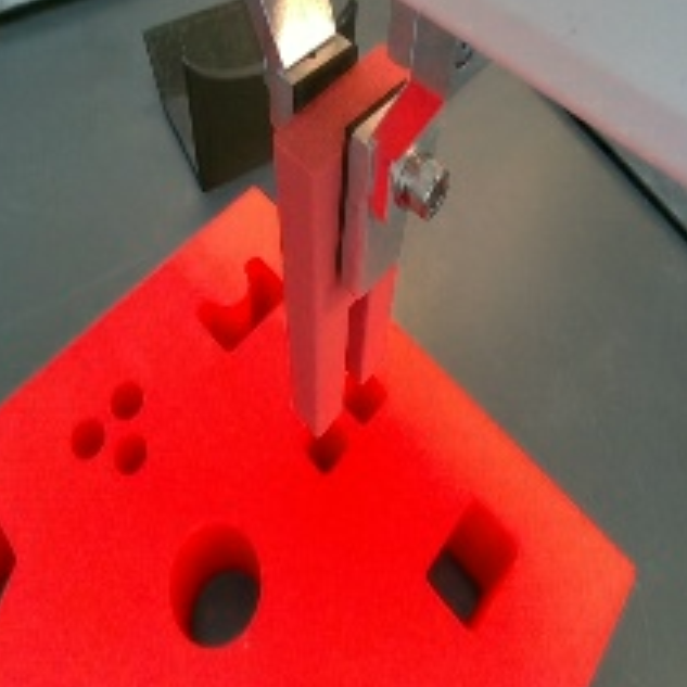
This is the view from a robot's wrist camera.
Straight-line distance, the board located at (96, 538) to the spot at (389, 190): 0.160 m.
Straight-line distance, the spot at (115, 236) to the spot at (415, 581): 0.251 m.
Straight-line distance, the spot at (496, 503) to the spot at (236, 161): 0.242 m.
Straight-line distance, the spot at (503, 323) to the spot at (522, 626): 0.158 m.
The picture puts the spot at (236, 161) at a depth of 0.352 m.
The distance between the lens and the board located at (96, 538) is 0.196 m.
